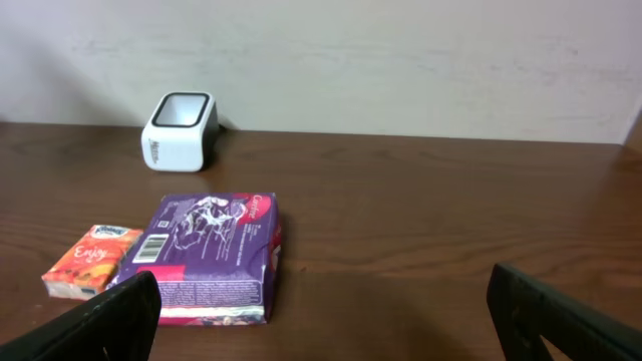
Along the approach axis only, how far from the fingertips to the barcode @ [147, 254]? 0.137 metres from the fingertips.
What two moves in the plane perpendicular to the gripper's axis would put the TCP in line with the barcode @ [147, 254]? It's 0.137 metres to the left and 0.091 metres down.
